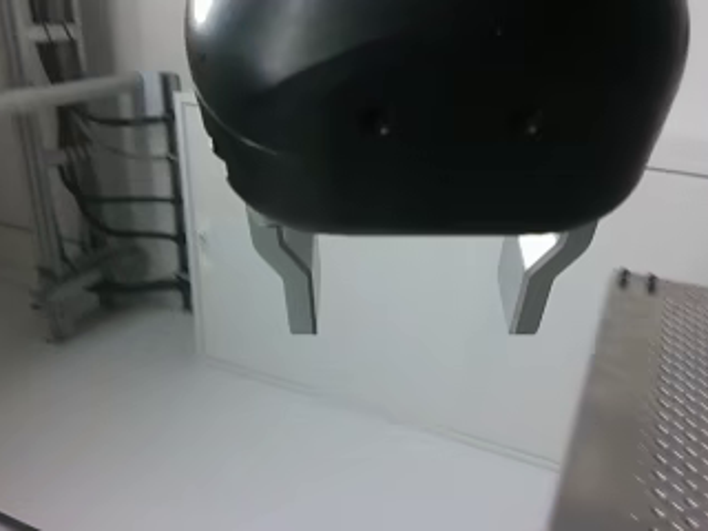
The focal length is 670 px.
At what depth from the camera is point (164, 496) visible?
1.37m

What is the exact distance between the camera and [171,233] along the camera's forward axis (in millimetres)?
1989

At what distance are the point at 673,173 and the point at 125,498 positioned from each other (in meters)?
1.22

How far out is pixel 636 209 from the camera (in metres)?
1.21

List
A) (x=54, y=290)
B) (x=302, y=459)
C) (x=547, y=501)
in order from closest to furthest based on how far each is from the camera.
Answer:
(x=547, y=501), (x=302, y=459), (x=54, y=290)

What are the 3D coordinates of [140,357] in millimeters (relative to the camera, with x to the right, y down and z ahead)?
(-588, 253, 1857)

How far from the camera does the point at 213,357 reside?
5.966 feet

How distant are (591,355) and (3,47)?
5.169ft

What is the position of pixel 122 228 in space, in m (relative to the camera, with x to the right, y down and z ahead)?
(-0.690, -0.108, 2.026)

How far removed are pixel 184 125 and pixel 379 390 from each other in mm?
775

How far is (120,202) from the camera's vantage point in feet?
6.51

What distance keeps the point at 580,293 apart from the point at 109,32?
4.594ft

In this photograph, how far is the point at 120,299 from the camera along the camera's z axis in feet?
6.93

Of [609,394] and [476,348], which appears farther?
[476,348]

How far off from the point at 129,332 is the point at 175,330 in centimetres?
13.1

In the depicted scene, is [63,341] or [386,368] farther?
[63,341]

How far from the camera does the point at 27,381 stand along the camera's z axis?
68.43 inches

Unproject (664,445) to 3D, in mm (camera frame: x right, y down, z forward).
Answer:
(233, 135, 499)

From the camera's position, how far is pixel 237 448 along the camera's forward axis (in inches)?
59.66

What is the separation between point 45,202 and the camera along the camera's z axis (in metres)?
1.79

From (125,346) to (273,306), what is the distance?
1.712 feet

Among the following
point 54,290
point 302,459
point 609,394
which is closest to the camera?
point 609,394

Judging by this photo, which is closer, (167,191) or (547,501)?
(547,501)
